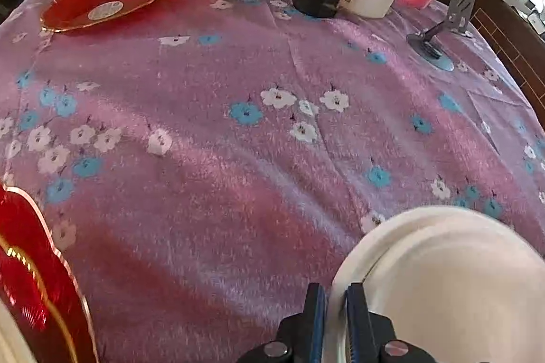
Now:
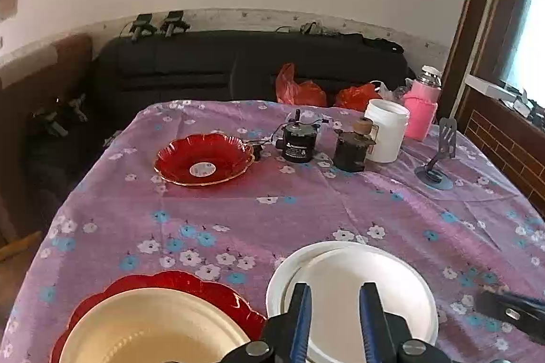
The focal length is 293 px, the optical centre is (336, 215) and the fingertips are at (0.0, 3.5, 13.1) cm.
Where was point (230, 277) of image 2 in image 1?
[77, 166]
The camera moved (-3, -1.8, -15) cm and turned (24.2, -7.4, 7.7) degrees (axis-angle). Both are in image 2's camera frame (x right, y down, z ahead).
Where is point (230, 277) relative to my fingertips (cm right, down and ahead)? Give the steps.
Same point in image 1: (77, 166)
Lens distortion: too large to triangulate
Estimated depth ≈ 29.6 cm
Right of the camera ≈ -11.5 cm
Down from the camera ≈ 6.7 cm
From the fingertips = (right, down, depth) - fingertips = (-11.5, 6.7, 29.6) - (0.0, 3.5, 13.1) = (-11.5, 3.2, 16.5) cm
Between the fingers? no
